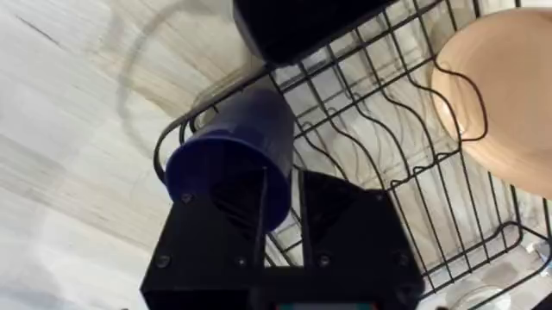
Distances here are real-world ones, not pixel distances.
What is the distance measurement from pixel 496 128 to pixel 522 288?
34.6 centimetres

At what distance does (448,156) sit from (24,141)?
399 mm

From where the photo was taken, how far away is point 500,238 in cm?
42.9

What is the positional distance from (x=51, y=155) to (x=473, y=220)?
0.473m

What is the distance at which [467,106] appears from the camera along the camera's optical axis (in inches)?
11.78

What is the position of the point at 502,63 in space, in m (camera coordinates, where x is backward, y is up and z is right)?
(-0.257, 0.072, 0.182)

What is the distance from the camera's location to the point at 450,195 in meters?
0.382

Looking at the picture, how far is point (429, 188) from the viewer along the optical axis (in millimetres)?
370

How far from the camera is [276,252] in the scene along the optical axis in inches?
14.18

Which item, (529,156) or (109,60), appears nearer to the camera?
(109,60)

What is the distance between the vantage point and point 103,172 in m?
0.287

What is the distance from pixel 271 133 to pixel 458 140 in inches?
8.51

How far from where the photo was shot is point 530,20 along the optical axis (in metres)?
0.212

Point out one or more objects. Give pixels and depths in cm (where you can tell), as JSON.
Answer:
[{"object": "dark blue cup", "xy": [233, 155]}, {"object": "tan plate", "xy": [499, 95], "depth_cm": 27.7}]

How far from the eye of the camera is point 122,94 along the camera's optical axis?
0.265 meters

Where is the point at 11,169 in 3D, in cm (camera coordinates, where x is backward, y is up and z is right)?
(-27.0, -1.6, -23.0)

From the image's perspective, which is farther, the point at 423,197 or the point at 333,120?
the point at 423,197

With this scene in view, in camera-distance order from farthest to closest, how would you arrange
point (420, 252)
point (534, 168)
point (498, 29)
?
point (420, 252)
point (534, 168)
point (498, 29)
